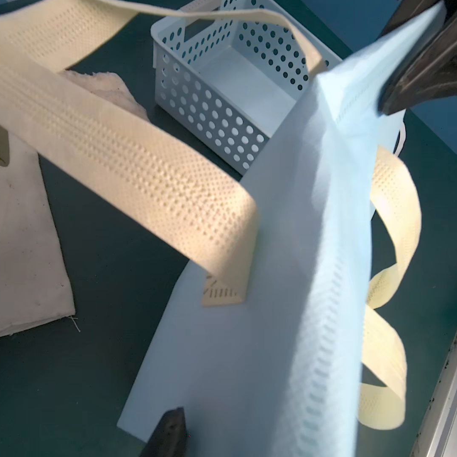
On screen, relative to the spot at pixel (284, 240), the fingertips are lower.
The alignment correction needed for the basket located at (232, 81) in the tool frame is 10 mm right and 110 mm up.
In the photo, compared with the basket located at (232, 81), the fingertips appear lower.
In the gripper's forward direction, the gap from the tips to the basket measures 430 mm.
